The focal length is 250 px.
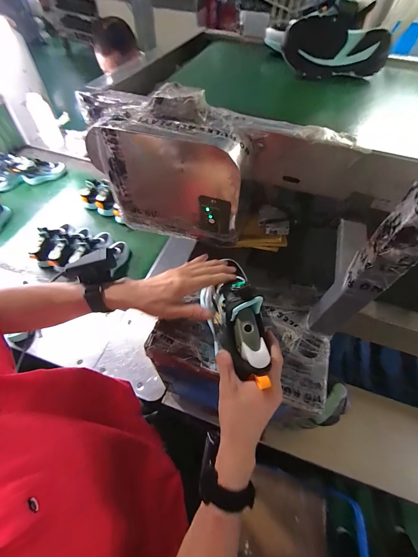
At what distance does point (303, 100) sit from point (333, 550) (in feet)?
5.486

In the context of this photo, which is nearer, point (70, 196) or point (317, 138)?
point (317, 138)

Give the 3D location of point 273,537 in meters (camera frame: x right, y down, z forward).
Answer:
(0.200, 0.812, 0.777)

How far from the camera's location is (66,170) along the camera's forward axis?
1407 millimetres

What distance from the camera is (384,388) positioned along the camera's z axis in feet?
2.932

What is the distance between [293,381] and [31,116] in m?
1.978

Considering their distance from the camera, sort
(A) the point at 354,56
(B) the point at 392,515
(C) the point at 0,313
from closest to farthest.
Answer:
1. (C) the point at 0,313
2. (A) the point at 354,56
3. (B) the point at 392,515

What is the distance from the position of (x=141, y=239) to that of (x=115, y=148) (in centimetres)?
76.9

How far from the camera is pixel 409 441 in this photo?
2.261 ft

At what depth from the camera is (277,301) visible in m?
0.479

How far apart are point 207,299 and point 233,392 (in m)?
0.170

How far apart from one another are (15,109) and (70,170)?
1.465 feet

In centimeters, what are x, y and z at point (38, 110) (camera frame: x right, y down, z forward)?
(-100.5, -99.1, 146.7)

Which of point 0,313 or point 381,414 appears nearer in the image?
point 0,313

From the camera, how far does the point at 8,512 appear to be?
0.171 m

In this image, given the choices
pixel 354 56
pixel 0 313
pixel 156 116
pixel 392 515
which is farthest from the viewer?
pixel 392 515

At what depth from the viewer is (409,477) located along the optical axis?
0.637 metres

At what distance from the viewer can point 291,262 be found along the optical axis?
0.665 m

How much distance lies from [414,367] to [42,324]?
3.689 feet

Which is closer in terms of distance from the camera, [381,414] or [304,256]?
[304,256]

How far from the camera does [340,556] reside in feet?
3.344

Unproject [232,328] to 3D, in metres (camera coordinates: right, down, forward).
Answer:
(0.034, 0.072, 0.356)

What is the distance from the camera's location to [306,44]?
1.667 feet
